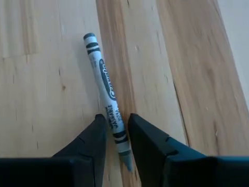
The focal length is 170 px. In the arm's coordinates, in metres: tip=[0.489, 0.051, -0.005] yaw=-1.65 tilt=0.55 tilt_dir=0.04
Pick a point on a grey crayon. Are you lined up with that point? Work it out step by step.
Grey crayon: pixel (106, 93)
Spot straight below the gripper: (120, 122)
Gap right in the image: about -0.008 m
Gap up in the image: about 0.017 m
Image right, in the arm's axes = (cos(yaw), sin(yaw)) = (cos(-1.65), sin(-1.65)) = (-0.079, -0.997)
Image up, in the arm's axes = (-sin(yaw), cos(yaw)) = (0.997, -0.079)
Move = gap right * image right + gap up * image up = -0.008 * (-0.079, -0.997) + 0.017 * (0.997, -0.079) = (0.018, 0.007) m
New position = tip + move = (0.489, 0.051) + (0.018, 0.007) = (0.507, 0.058) m
Length of the move = sqrt(0.018^2 + 0.007^2) = 0.019 m
Lined up (within 0.02 m)? 0.019 < 0.02, so yes
